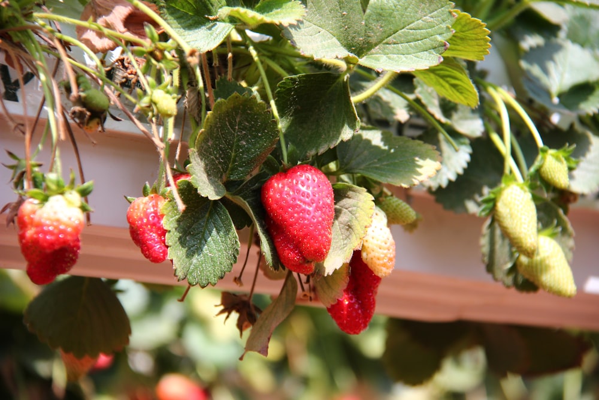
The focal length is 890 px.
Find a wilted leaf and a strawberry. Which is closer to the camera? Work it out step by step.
Wilted leaf: pixel (272, 318), depth ≈ 38.9 cm
Strawberry: pixel (299, 215), depth ≈ 34.9 cm
Depths: 34.9 < 38.9
Closer to the camera: strawberry
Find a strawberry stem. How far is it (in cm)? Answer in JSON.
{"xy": [269, 96], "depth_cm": 37.3}
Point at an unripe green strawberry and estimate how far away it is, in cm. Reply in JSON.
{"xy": [517, 217], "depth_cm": 41.9}
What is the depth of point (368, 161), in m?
0.398
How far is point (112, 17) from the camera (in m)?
0.393
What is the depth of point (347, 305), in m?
0.388
